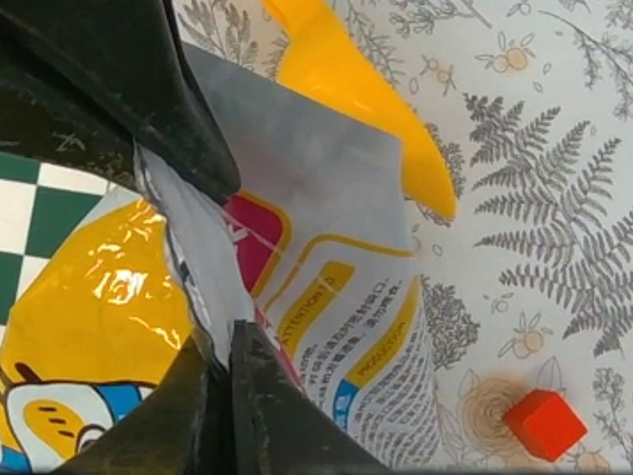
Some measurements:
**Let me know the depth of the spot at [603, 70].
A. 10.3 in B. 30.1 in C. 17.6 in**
C. 17.6 in

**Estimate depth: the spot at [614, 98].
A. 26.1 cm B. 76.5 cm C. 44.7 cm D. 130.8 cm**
C. 44.7 cm

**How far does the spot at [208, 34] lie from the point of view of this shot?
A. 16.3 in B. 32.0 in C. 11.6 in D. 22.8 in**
A. 16.3 in

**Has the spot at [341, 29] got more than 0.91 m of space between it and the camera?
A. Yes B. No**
B. No

